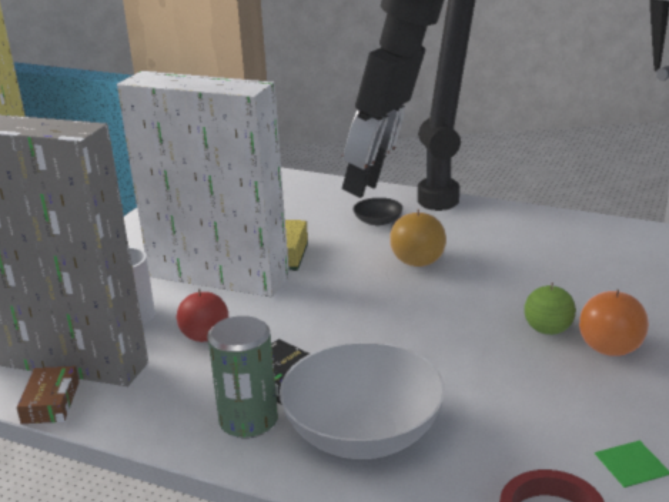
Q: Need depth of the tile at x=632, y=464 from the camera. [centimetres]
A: The tile at x=632, y=464 sits about 91.9 centimetres away.
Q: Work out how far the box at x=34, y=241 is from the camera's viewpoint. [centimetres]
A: The camera is 101.9 centimetres from the box at x=34, y=241.
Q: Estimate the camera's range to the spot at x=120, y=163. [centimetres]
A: Estimated at 285.2 centimetres.
